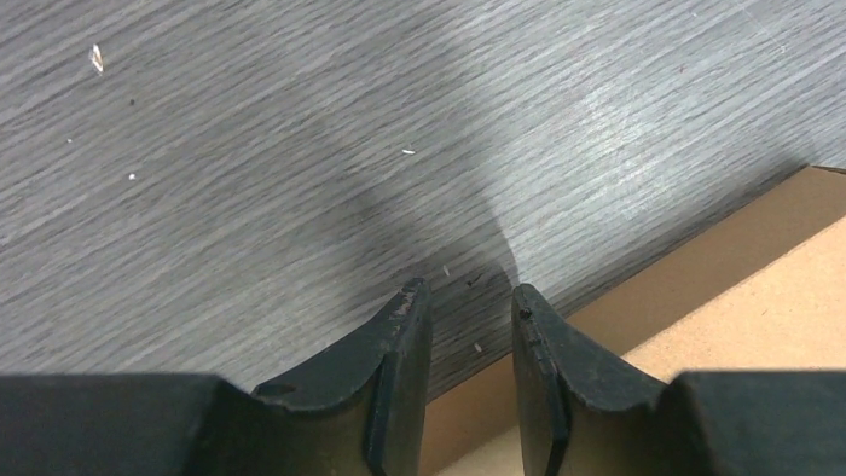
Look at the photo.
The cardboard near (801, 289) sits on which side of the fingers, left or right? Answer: Right
